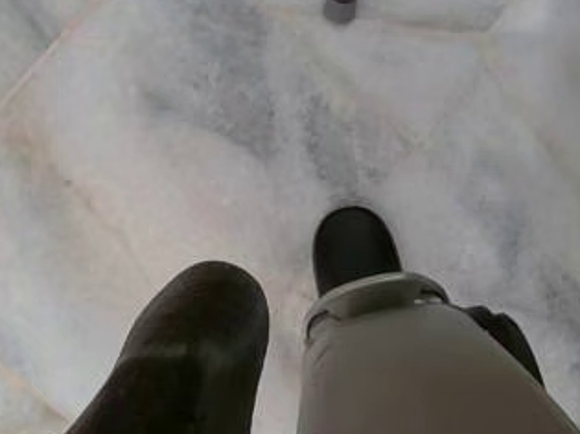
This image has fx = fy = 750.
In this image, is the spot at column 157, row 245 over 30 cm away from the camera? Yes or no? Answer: yes
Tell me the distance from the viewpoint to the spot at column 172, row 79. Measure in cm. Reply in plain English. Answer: The spot at column 172, row 79 has a depth from the camera of 62.3 cm.
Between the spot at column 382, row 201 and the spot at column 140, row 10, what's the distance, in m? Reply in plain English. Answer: Going straight from the spot at column 382, row 201 to the spot at column 140, row 10 covers 0.243 m.
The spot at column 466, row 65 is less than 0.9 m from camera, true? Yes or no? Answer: yes
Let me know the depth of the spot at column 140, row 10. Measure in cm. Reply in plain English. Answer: The distance from the camera to the spot at column 140, row 10 is 62.3 cm.
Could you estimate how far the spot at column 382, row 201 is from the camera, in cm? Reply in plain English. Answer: The spot at column 382, row 201 lies at roughly 61.4 cm from the camera.
